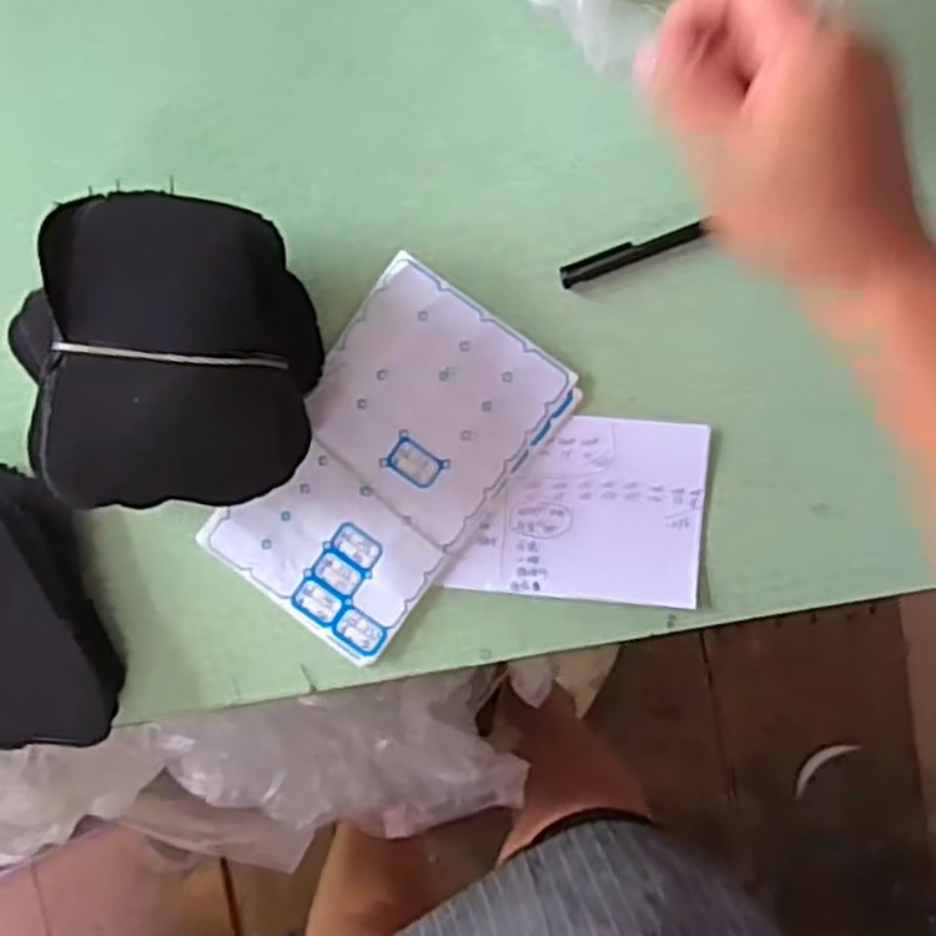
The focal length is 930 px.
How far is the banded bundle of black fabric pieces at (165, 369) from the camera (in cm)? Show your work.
Edge pixels: (152, 191), (152, 507)
Actual size ≈ 16.1 cm
Size in the image = 507 - 191 = 316 px
Distance from the camera = focal length · actual size / size in the image = 930 · 16.1 / 316 = 47.4 cm
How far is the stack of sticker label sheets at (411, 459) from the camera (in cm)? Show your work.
Edge pixels: (497, 318), (288, 614)
Actual size ≈ 20.2 cm
Size in the image = √((497 - 288)² + (614 - 318)²) = 362 px
Distance from the camera = focal length · actual size / size in the image = 930 · 20.2 / 362 = 51.9 cm
